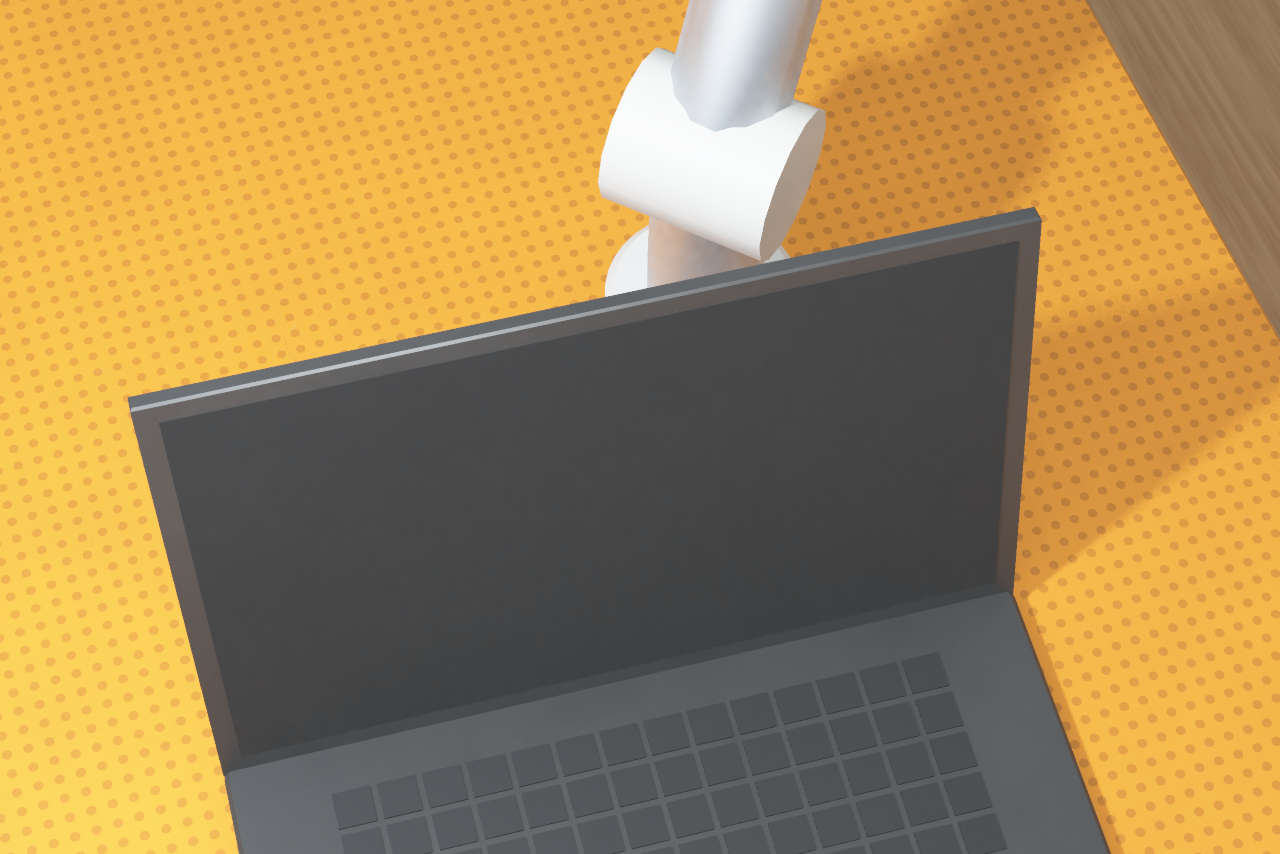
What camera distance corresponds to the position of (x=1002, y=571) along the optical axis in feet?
3.763

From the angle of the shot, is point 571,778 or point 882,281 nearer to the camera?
point 882,281

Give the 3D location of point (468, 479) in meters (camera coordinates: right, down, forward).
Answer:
(-0.066, 0.020, 1.025)

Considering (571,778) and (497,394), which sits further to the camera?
(571,778)

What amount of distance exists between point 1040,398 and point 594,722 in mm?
264

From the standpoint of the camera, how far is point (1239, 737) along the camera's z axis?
1137 mm

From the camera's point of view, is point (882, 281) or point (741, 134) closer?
point (882, 281)

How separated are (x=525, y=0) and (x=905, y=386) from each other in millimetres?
383

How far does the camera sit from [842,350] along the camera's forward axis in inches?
40.51

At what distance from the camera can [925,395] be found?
1.058 m

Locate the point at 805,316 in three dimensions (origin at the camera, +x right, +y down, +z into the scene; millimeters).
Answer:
(63, -42, 1011)

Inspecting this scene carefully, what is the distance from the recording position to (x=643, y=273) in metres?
1.212

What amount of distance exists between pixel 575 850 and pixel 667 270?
0.254 meters

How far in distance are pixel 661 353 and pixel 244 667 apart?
0.707 feet

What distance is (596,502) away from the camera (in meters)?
1.052

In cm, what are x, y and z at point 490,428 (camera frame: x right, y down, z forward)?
(-5.6, 0.1, 100.9)

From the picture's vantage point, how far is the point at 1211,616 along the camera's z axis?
3.826 feet

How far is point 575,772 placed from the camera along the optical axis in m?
1.109

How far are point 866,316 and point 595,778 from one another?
0.233 m

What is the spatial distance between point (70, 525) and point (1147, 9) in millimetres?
1393

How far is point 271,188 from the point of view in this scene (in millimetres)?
1275
